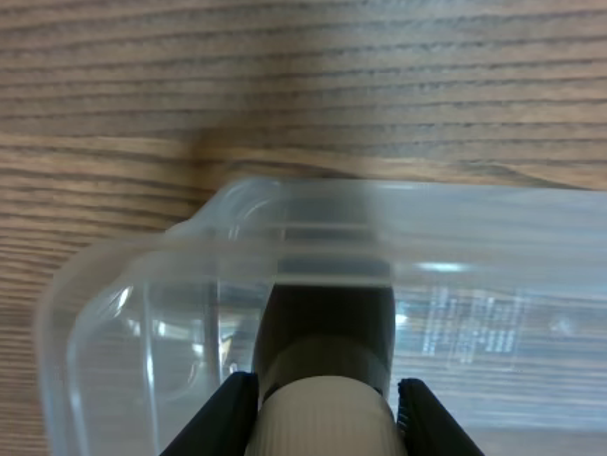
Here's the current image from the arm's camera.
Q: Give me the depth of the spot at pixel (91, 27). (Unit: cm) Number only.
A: 15.8
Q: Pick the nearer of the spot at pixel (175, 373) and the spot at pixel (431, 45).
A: spot at pixel (431, 45)
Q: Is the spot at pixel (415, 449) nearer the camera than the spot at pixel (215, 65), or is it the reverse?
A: spot at pixel (415, 449)
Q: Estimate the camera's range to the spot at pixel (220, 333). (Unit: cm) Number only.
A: 19.2
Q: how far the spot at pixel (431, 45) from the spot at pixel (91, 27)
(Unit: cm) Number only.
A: 11.6
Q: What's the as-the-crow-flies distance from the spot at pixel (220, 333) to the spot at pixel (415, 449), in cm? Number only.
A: 13.1
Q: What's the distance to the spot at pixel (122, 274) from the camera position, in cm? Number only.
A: 18.5
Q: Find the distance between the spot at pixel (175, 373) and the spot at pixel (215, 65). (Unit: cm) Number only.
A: 12.9
